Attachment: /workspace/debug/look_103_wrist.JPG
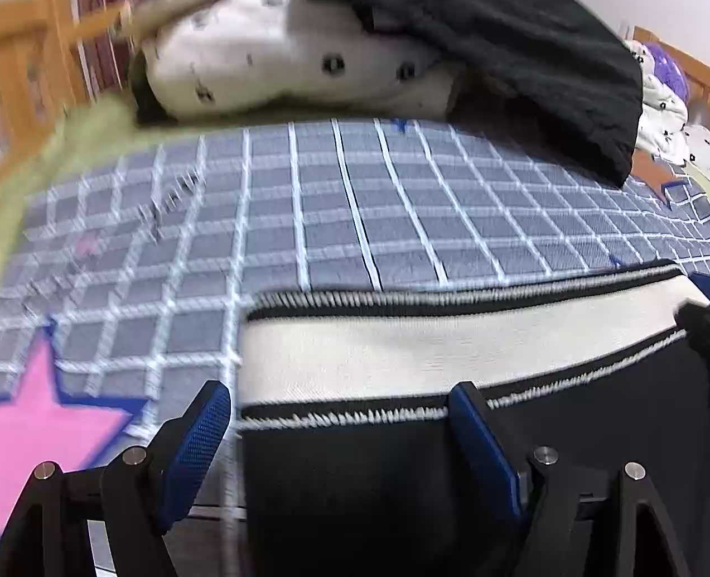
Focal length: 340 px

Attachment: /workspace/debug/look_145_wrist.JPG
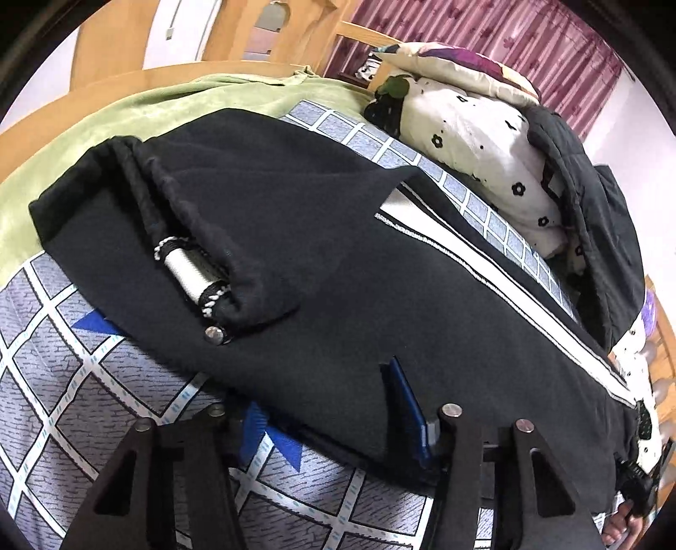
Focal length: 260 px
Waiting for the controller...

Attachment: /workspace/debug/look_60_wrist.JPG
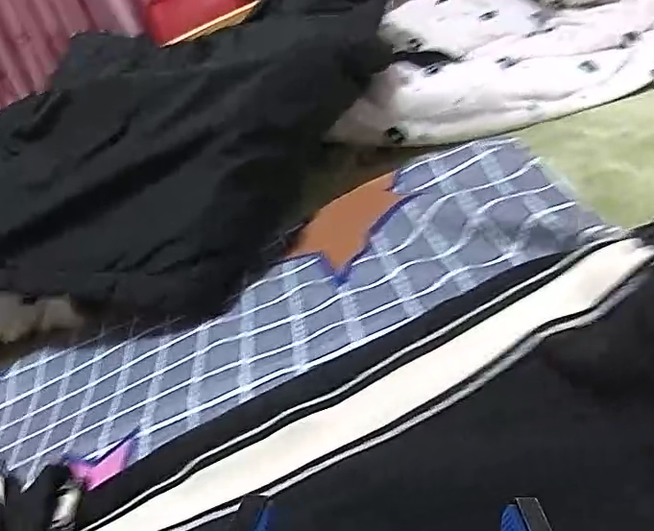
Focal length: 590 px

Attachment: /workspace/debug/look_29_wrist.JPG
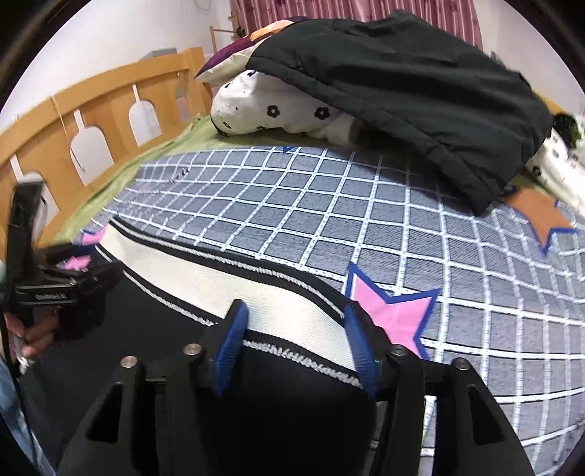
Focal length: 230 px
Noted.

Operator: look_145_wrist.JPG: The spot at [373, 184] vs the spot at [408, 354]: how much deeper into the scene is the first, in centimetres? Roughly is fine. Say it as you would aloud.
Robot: four centimetres
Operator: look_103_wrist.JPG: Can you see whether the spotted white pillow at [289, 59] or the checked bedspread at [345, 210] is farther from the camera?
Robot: the spotted white pillow
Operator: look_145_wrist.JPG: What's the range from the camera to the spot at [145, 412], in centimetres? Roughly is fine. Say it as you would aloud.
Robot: seven centimetres
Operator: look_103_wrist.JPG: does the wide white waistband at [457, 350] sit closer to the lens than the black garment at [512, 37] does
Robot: yes
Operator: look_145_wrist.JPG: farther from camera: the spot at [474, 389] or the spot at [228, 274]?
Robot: the spot at [474, 389]
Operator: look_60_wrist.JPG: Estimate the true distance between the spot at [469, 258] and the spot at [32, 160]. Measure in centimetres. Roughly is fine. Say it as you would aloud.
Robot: forty-eight centimetres
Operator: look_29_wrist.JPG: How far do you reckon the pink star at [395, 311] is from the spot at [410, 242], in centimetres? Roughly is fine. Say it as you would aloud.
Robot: eight centimetres
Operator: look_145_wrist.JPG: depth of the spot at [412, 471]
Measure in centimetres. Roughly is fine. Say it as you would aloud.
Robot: nine centimetres
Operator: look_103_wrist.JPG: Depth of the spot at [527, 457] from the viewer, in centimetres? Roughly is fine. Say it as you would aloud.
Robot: seven centimetres
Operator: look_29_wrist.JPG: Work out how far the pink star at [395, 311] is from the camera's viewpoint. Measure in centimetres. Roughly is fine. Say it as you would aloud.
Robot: fifteen centimetres
